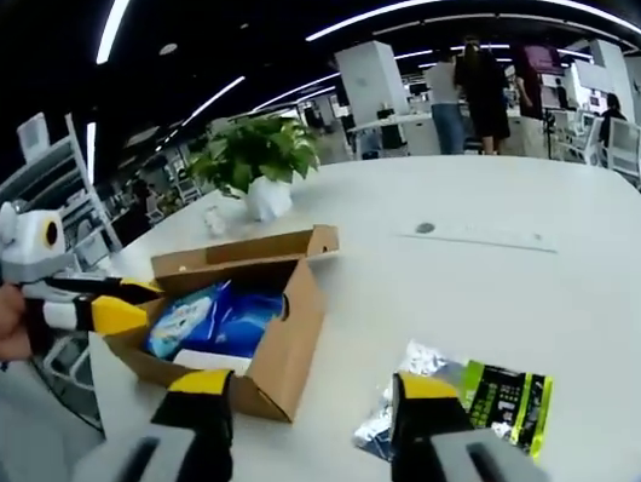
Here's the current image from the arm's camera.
What's the depth to the surface at [138, 417], in cm? 21.2 centimeters
How far does the brown box at [271, 331] sit from the pouch at [484, 403], in cm? 19.6 centimeters
How far is the potted plant at [253, 161] located from the surface at [394, 170], in cm? 48.9 centimeters
How far is the surface at [206, 118] from the surface at [356, 103], in cm? 371.5 centimeters
How far does the surface at [138, 417] sit from the surface at [310, 187], in cm? 86.8 centimeters
